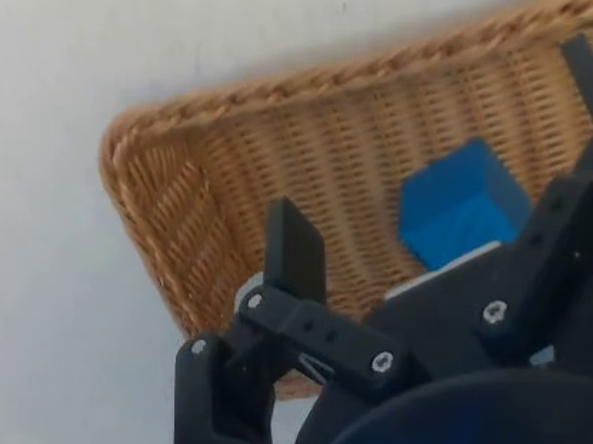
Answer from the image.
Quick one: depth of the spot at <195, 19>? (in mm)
Roughly 443 mm.
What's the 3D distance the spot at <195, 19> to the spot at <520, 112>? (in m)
Approximately 0.169 m.
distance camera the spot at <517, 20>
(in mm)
Around 363 mm.
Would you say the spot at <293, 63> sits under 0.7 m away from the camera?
yes
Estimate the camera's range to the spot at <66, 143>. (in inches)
Roughly 19.5 in from the viewpoint.
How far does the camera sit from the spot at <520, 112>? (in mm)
436 mm from the camera.
